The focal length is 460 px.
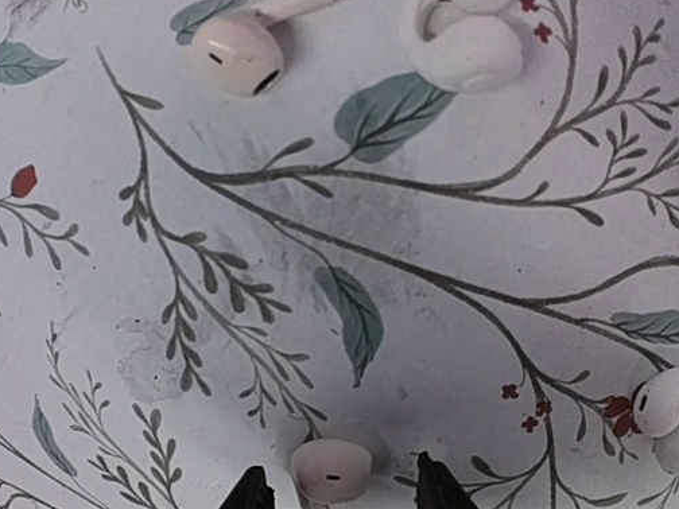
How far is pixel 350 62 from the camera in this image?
86 mm

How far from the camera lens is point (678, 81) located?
7.6cm

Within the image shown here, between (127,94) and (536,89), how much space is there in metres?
0.088

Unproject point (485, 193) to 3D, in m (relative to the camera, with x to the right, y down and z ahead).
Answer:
(0.029, -0.012, 0.087)

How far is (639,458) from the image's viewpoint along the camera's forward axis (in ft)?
0.301

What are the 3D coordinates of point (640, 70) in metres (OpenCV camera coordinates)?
(0.064, -0.039, 0.077)

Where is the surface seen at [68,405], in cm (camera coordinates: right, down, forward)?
(-7.7, 4.4, 11.1)

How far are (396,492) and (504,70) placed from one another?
3.75 inches

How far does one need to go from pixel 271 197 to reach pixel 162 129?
29mm

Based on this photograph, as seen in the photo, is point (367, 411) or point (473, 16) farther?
point (367, 411)

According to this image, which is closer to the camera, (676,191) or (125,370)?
(676,191)

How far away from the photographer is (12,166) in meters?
0.100

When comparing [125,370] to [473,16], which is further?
[125,370]

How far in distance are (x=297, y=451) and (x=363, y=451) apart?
16 millimetres

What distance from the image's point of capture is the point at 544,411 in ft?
0.305

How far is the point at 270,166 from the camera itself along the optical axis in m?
0.092

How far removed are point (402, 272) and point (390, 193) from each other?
1.6 cm

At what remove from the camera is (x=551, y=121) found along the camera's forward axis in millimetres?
82

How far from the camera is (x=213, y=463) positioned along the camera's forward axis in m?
0.107

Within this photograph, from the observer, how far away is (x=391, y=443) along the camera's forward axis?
99mm

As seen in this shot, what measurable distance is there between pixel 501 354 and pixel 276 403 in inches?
2.01
